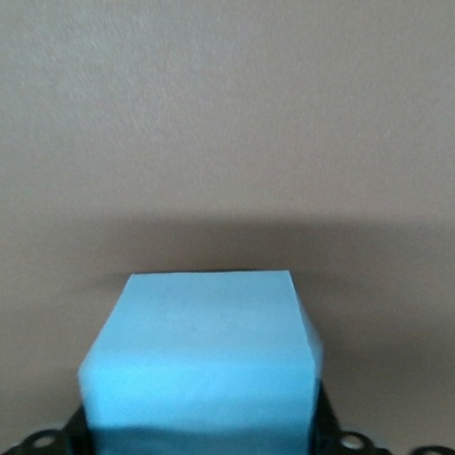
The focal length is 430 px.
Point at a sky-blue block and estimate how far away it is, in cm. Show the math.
Location: (198, 373)
Endpoints: (79, 383), (318, 383)
Apparent span = 318 - 79 = 239 px
Physical span ≈ 6.5 cm
Distance from the camera = focal length · physical span / apparent span = 430 · 6.5 / 239 = 11.7 cm
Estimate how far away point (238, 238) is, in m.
0.174
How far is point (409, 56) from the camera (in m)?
0.167
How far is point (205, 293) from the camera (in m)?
0.154
